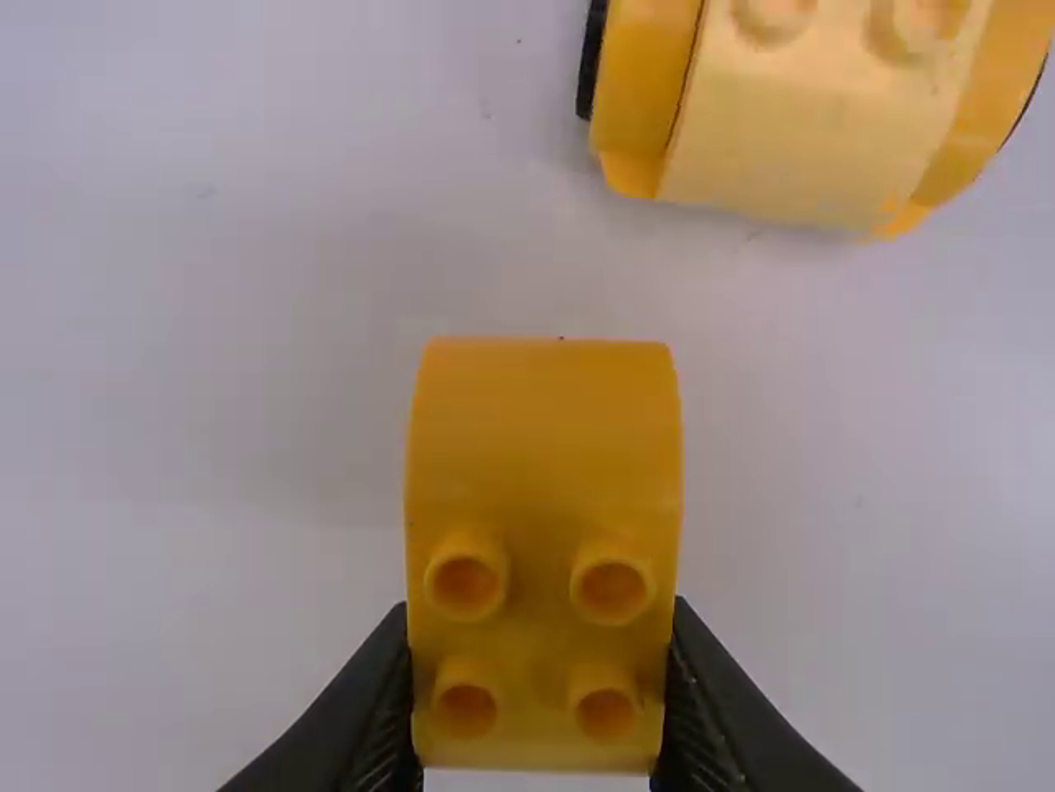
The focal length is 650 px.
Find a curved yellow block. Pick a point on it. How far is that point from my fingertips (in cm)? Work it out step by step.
Where the fingertips would meet: at (544, 636), depth ≈ 9.5 cm
Curved yellow block: at (544, 457), depth ≈ 7.5 cm
Forward = object depth - fingertip depth = 7.5 - 9.5 = -2.0 cm
Right of the fingertips ≈ 0.0 cm
Down from the fingertips ≈ -2.8 cm
Total distance = sqrt(forward^2 + right^2 + down^2) = sqrt((-2.0)^2 + 0.0^2 + (-2.8)^2) = 3.4 cm
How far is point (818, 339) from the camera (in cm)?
12.2
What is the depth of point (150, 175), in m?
0.12
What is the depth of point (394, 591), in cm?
14.5
